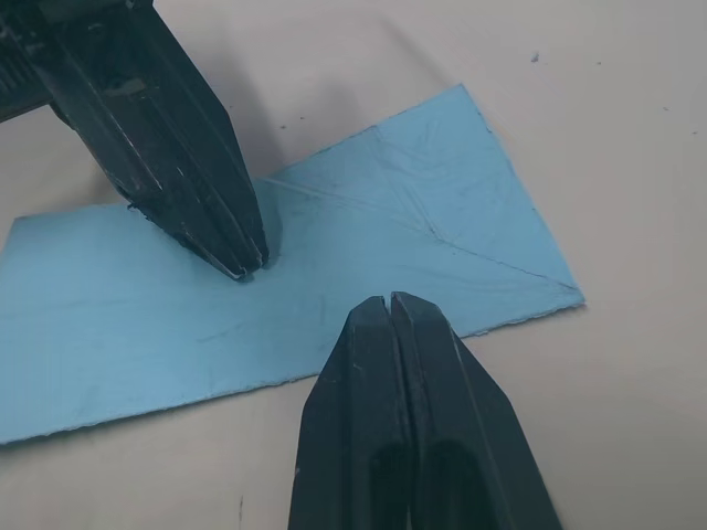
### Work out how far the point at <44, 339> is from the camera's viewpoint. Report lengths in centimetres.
About 10.1 centimetres.

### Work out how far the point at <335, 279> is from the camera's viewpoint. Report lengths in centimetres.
About 10.6 centimetres.

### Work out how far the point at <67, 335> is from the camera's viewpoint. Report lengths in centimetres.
About 10.2 centimetres.

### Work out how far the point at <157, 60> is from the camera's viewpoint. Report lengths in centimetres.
About 9.6 centimetres.

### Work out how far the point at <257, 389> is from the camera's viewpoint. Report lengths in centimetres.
About 9.5 centimetres.

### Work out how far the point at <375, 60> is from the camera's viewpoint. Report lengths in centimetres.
About 15.3 centimetres.

